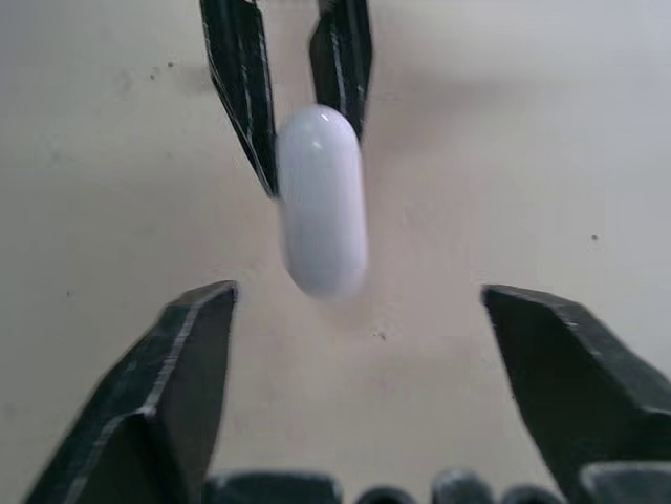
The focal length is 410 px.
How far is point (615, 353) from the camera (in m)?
0.066
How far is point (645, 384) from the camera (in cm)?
6.1
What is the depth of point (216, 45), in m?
0.110
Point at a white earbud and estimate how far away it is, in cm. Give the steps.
Location: (322, 205)
Edge pixels: (314, 105), (329, 296)
Apparent span = √((329 − 314)² + (296 − 105)²) = 192 px
Actual span ≈ 5.2 cm
Distance from the camera = focal length × actual span / apparent span = 410 × 5.2 / 192 = 11.1 cm
